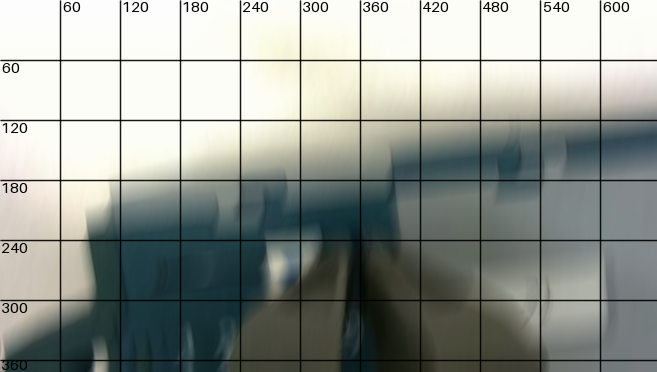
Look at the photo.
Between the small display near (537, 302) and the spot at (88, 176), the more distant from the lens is the spot at (88, 176).
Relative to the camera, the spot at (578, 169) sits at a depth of 15.2 cm.
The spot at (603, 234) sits 15.5 cm from the camera.
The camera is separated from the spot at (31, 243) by 23.3 cm.
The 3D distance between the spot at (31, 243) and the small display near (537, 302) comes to 25.2 cm.
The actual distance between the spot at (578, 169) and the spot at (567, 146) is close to 0.9 cm.
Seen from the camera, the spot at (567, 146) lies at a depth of 15.2 cm.
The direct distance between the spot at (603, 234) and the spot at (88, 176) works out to 24.3 cm.
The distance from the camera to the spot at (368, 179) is 15.0 cm.
